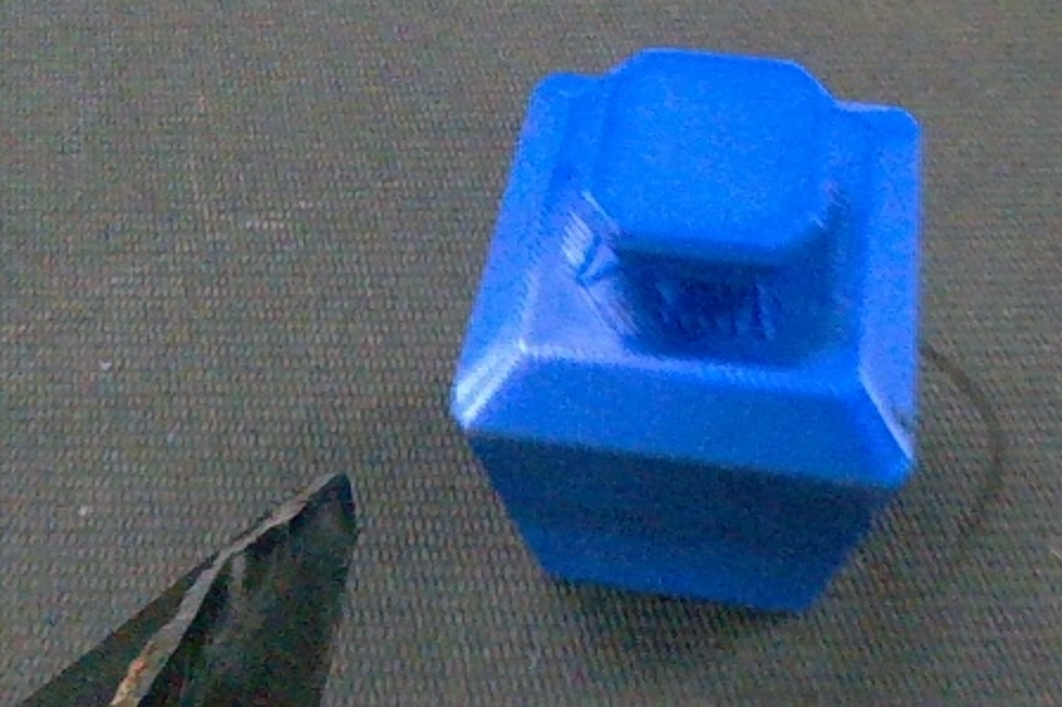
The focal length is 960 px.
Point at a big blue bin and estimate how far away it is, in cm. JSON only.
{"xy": [686, 380], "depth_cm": 9.5}
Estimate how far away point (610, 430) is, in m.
0.10
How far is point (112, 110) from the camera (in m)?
0.21
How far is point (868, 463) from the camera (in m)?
0.09
